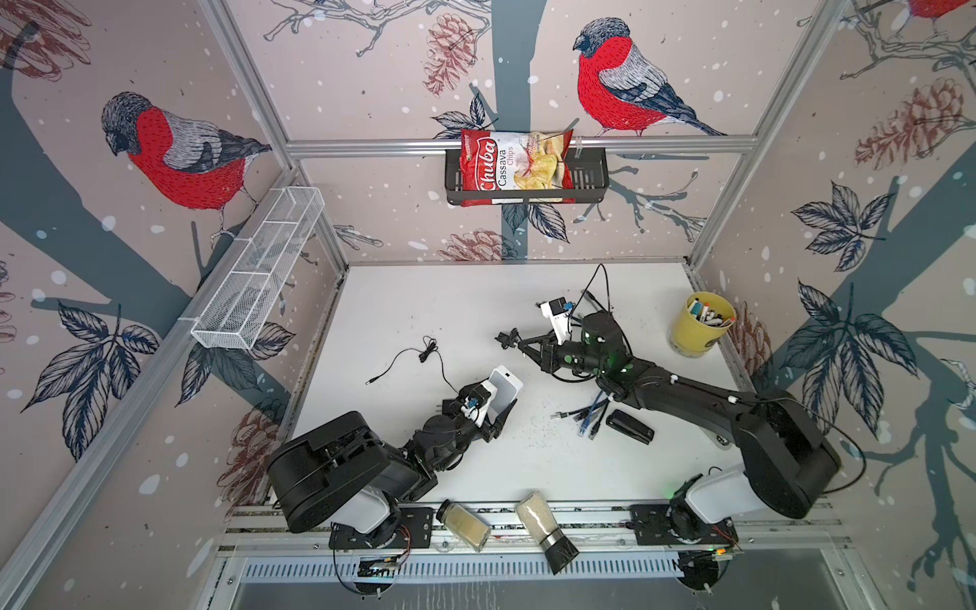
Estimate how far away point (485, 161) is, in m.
0.912
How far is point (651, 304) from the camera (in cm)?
113.1
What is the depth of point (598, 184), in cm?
96.7
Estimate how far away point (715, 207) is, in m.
1.125
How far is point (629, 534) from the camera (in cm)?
73.7
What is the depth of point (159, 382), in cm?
57.1
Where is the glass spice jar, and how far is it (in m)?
(476, 534), 0.702 m
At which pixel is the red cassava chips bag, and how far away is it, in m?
(490, 159), 0.906 m
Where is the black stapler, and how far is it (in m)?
(619, 420), 0.856 m
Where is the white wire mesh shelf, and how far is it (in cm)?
(245, 295), 74.6 cm
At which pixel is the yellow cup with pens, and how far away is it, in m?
(704, 317), 0.937 m
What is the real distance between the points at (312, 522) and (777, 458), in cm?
55.9
